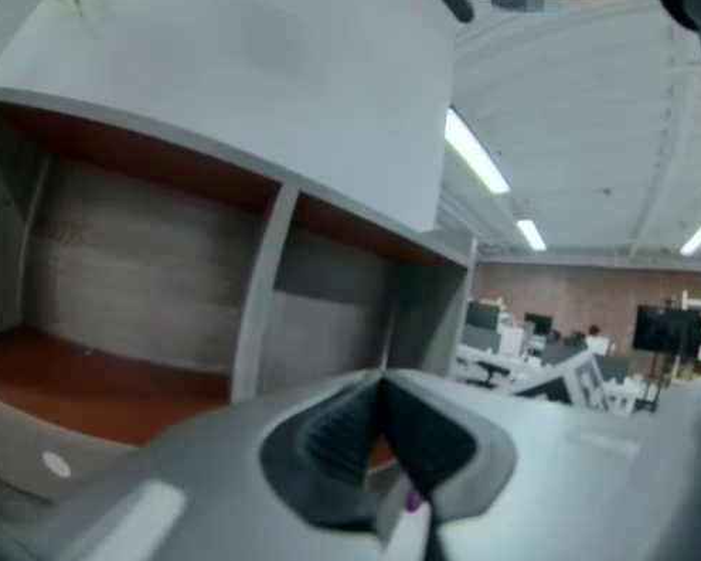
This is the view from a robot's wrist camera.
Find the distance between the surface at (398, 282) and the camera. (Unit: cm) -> 37.0 cm
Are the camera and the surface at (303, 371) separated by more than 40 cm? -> no
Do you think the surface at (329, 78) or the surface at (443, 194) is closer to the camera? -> the surface at (329, 78)
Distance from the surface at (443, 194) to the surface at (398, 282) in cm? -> 283.9 cm
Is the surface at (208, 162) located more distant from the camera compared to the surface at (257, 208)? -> no
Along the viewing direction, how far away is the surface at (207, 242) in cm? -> 22.1 cm
